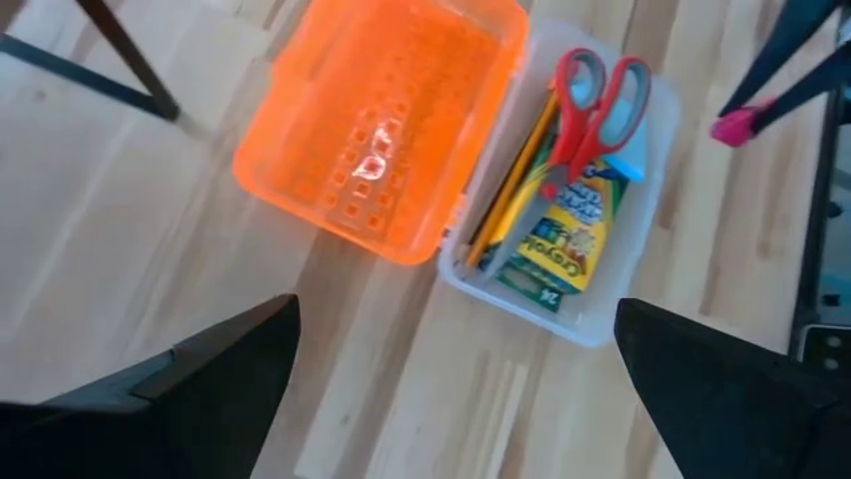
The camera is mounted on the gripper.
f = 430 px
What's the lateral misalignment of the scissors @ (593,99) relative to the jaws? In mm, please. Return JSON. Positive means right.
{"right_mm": 106}

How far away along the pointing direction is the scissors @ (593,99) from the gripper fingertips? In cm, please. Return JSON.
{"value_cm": 22.4}

